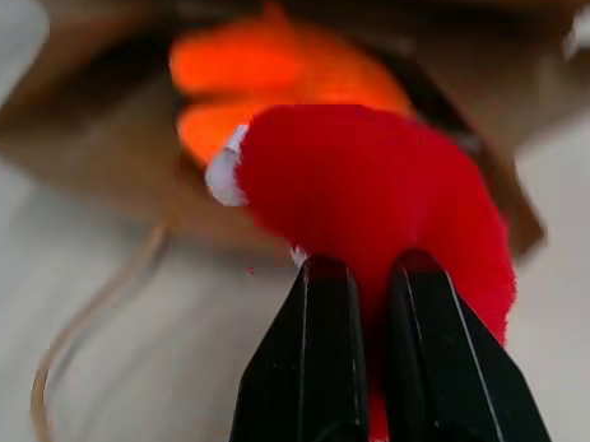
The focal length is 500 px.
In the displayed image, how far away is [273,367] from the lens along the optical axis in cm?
6.4

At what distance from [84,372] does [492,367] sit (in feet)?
0.488

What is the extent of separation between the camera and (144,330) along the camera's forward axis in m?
0.181

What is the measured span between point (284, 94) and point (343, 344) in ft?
0.478

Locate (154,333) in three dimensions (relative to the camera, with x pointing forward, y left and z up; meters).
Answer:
(0.180, 0.049, -0.039)

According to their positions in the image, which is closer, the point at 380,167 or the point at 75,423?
the point at 380,167

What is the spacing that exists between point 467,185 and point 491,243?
14 mm

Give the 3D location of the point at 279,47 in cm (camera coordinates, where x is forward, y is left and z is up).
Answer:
(19.8, 0.6, 6.9)

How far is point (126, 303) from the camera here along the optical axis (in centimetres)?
18.7

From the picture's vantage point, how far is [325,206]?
0.291 ft

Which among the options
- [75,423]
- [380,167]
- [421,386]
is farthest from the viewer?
[75,423]

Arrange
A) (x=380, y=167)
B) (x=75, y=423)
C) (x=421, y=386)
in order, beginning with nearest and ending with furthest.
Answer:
(x=421, y=386) < (x=380, y=167) < (x=75, y=423)

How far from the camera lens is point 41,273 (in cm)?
19.4

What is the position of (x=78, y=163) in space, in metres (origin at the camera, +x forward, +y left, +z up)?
(0.181, 0.076, 0.020)

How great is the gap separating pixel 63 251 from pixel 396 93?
0.147 m

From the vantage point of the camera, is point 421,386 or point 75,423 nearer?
point 421,386

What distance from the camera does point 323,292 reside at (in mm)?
73

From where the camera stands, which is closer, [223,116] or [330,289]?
[330,289]

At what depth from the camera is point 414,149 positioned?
0.318ft

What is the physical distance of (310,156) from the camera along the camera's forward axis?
0.305ft

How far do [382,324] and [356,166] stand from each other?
0.028 metres

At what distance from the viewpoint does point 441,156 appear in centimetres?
10.1
